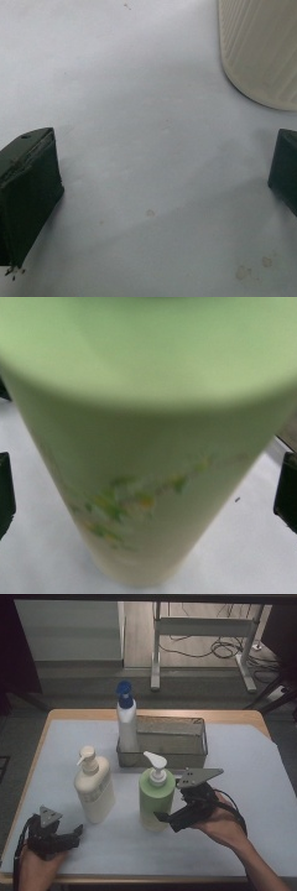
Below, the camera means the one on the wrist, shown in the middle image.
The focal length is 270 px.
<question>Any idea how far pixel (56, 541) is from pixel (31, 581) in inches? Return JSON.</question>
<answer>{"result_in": 1.2}</answer>
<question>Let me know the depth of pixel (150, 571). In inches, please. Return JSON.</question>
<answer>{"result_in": 6.0}</answer>
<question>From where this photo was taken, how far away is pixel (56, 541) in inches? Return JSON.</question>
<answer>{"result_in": 7.9}</answer>
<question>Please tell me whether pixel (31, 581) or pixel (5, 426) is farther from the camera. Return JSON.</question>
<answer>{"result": "pixel (5, 426)"}</answer>
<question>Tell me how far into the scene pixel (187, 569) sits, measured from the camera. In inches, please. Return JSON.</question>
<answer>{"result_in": 7.7}</answer>
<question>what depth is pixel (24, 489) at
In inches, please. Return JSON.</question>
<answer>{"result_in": 8.8}</answer>
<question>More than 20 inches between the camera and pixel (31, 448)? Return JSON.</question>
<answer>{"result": false}</answer>
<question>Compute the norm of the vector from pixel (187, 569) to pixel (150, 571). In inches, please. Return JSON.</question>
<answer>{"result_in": 2.0}</answer>
